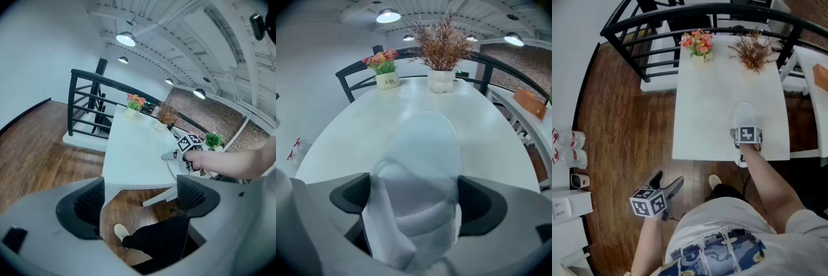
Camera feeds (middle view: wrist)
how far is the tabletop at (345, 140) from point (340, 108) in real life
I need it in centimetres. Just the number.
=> 260.7
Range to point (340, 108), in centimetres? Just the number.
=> 176.4
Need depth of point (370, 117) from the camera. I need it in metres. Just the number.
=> 0.244
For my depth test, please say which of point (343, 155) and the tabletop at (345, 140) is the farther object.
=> tabletop at (345, 140)
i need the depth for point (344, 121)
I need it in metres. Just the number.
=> 0.266
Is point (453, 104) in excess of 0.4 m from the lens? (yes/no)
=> No.
